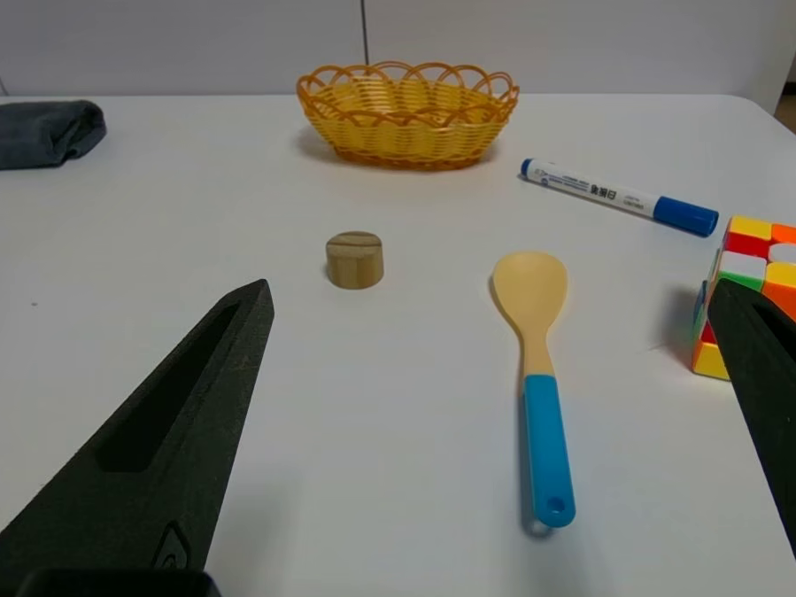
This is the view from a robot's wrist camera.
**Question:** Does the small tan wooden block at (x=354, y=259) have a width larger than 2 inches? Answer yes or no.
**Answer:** No.

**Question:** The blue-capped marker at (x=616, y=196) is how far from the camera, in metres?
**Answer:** 0.396 metres.

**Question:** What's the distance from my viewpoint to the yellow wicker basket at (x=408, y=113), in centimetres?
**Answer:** 48.1 centimetres.

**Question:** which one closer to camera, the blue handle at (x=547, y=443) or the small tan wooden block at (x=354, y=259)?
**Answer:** The blue handle.

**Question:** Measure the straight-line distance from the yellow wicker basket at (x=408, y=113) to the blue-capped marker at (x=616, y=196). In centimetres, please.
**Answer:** 19.2 centimetres.

